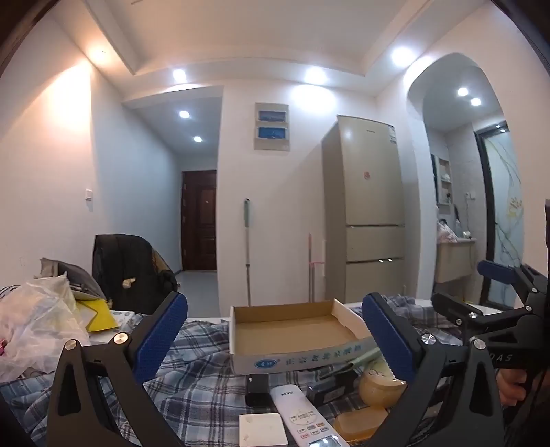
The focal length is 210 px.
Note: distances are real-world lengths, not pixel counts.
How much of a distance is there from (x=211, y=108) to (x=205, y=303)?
247.2 centimetres

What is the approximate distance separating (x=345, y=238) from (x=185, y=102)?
2339mm

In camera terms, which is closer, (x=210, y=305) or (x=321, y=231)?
(x=321, y=231)

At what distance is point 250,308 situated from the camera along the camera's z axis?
435 millimetres

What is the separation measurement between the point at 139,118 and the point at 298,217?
250.4cm

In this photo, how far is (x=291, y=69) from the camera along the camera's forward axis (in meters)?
1.615

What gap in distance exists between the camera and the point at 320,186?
184.8cm

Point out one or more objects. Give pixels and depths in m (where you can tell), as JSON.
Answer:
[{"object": "small black box", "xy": [258, 389], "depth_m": 0.204}, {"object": "white remote", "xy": [306, 418]}, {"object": "amber soap-like bar", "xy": [358, 421]}, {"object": "plastic bag", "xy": [38, 320]}, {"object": "empty shallow cardboard box", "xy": [292, 332], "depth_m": 0.395}, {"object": "white square block", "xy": [263, 430]}]

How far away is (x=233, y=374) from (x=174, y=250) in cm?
407.9

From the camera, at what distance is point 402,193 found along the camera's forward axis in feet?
4.603

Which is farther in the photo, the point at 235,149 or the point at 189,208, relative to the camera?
the point at 189,208

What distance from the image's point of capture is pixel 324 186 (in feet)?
5.941

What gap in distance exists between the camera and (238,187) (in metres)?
1.778

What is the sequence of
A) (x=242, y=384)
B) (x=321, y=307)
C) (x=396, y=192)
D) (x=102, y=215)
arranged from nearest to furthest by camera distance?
(x=242, y=384)
(x=321, y=307)
(x=396, y=192)
(x=102, y=215)

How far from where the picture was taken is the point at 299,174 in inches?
72.02

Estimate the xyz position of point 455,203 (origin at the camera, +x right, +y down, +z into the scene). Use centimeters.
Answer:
(241.0, -39.0, 203.0)

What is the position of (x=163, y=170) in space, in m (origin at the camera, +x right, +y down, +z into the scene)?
(-1.956, -1.090, 3.248)

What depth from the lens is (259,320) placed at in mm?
435
